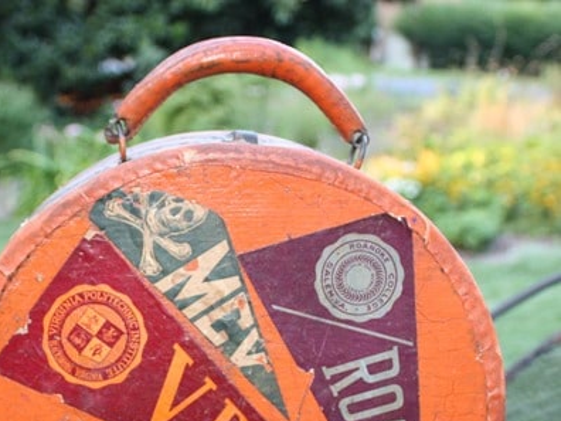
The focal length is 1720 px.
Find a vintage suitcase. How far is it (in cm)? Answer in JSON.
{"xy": [224, 383], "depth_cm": 95.9}
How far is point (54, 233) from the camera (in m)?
0.939
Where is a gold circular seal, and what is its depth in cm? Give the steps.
Pixel: (94, 336)
Edge pixels: (44, 318), (142, 353)
Apparent span = √((142 - 44)² + (353 - 318)²) = 104 px
Real span ≈ 5.7 cm
Distance = focal length × real span / apparent span = 1720 × 5.7 / 104 = 94.3 cm
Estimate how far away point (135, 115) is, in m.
0.989
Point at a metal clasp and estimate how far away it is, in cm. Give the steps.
Pixel: (118, 135)
Edge pixels: (114, 118), (122, 162)
Apparent span = √((122 - 114)² + (162 - 118)²) = 45 px
Real span ≈ 2.6 cm
Distance = focal length × real span / apparent span = 1720 × 2.6 / 45 = 99.4 cm
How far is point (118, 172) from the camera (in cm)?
94.0
